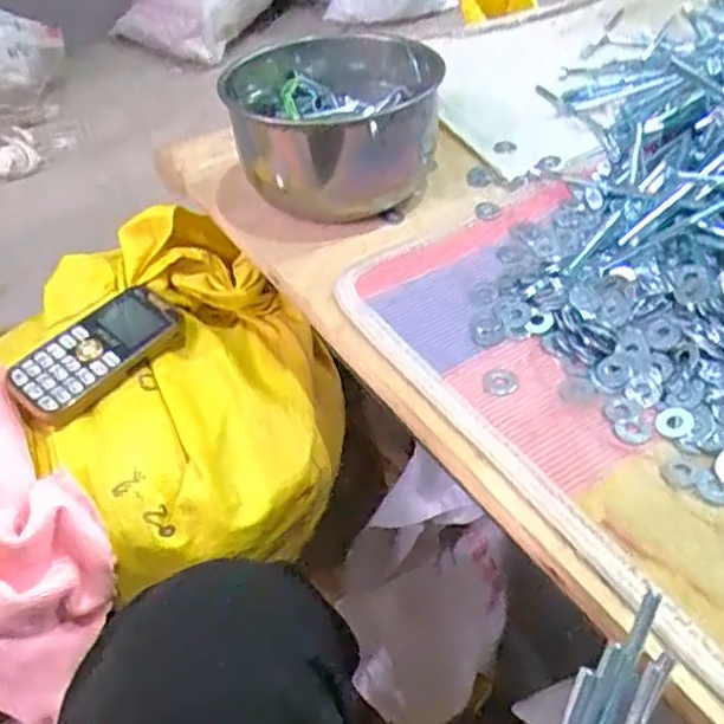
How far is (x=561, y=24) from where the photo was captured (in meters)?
0.815

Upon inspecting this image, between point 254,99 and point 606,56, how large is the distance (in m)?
0.410

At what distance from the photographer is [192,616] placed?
0.365 metres

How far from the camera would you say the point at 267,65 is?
1.968 feet

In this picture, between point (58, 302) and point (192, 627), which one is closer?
point (192, 627)

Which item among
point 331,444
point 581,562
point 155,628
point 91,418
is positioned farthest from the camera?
point 331,444

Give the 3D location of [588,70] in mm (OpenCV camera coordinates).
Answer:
(233, -300, 719)

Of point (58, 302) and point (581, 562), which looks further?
point (58, 302)

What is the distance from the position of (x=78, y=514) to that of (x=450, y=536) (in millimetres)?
329

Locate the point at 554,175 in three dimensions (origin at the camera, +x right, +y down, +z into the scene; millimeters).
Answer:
(153, -149, 557)

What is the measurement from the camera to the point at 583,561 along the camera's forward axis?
0.323 metres

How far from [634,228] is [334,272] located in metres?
0.206

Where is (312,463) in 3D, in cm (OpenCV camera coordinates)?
(-3.5, 7.2, 49.7)

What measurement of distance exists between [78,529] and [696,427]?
0.376m

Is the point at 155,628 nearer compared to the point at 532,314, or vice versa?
the point at 155,628

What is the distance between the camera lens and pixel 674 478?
1.146ft

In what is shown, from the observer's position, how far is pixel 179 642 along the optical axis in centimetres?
36.3

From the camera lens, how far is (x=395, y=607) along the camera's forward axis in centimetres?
63.1

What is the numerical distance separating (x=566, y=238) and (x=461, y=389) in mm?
174

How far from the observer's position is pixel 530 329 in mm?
428

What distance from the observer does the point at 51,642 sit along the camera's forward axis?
1.484 ft

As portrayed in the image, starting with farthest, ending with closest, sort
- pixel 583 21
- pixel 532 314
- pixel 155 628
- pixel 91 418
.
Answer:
pixel 583 21 > pixel 91 418 > pixel 532 314 > pixel 155 628

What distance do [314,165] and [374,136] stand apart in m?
0.062
